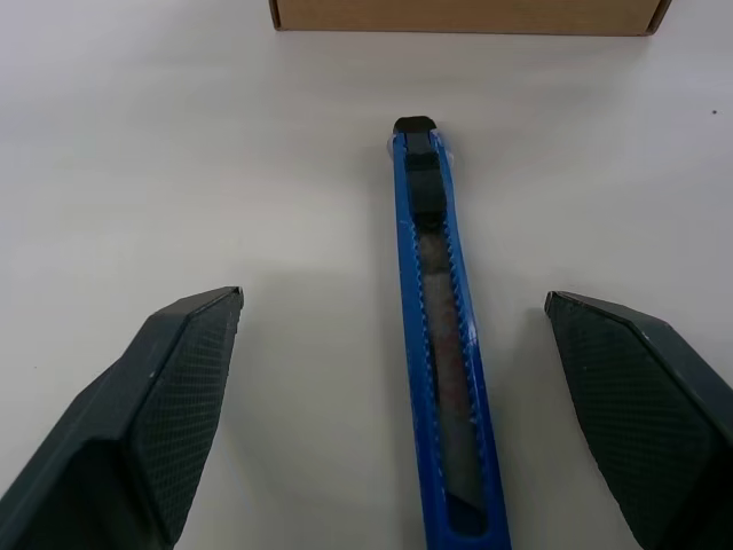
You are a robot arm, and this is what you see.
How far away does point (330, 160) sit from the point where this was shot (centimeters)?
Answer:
13.5
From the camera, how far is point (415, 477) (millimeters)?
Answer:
88
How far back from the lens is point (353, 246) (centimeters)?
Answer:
11.7
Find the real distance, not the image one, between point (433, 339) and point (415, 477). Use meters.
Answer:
0.028
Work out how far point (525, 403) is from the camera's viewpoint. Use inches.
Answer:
3.7
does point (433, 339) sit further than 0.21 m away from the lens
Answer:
no
